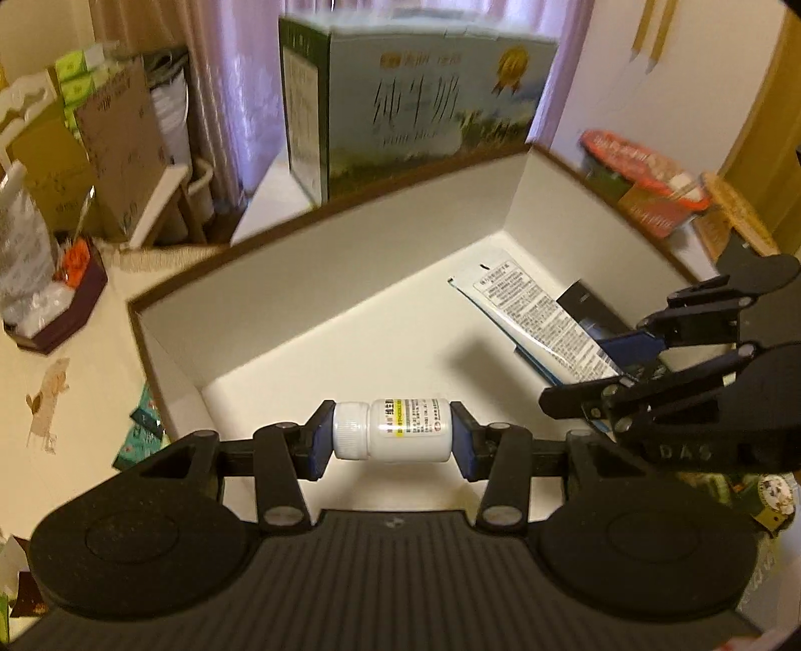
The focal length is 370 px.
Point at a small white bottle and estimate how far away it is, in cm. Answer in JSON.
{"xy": [385, 430], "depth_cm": 13.5}
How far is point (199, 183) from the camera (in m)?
1.21
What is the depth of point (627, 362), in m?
0.17
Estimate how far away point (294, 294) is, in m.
0.26
